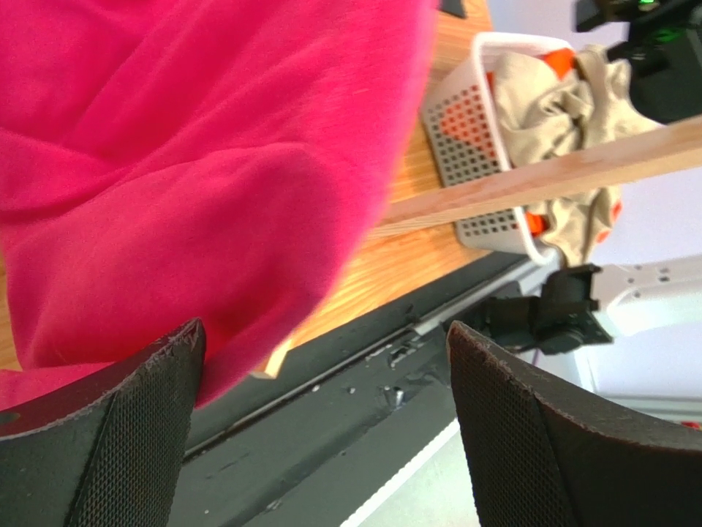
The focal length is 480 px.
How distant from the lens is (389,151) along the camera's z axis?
0.430 ft

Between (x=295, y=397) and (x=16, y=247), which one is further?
(x=295, y=397)

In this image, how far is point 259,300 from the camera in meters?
0.14

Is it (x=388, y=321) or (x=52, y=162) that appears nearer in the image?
(x=52, y=162)

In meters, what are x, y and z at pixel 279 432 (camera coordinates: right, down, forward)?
(-0.058, 0.136, 0.377)

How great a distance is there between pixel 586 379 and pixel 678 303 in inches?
16.94

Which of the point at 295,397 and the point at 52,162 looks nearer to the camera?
the point at 52,162

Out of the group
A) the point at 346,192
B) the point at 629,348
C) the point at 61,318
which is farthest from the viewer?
the point at 629,348

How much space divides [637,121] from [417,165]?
9.55 inches

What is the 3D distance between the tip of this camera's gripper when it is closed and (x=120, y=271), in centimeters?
7.1

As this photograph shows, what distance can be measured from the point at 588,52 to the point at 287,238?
0.59m

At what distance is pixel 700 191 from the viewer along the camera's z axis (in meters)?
0.71

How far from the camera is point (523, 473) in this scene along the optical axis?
9.1cm

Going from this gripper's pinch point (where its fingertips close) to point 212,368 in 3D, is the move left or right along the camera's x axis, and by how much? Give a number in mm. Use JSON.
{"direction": "left", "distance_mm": 33}

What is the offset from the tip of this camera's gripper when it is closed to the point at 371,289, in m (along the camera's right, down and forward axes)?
(0.028, 0.006, 0.336)

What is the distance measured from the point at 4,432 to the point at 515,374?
9.0 cm

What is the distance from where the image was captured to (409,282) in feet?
1.75

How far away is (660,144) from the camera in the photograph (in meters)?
0.25

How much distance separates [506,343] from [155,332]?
1.714 ft

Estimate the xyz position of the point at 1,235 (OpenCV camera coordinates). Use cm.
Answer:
(-18.9, -1.5, 24.5)

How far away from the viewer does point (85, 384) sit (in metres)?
0.09

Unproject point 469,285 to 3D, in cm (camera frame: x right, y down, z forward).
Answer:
(15.4, 2.9, 62.8)

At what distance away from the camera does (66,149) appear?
0.775 ft

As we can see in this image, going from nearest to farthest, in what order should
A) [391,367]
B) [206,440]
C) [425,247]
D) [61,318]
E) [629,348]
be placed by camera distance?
[61,318]
[206,440]
[391,367]
[425,247]
[629,348]

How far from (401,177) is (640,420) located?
1.603 feet

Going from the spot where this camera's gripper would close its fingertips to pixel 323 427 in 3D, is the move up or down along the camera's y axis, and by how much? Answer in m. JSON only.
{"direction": "down", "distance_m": 0.122}

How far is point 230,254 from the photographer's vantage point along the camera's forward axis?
0.451ft
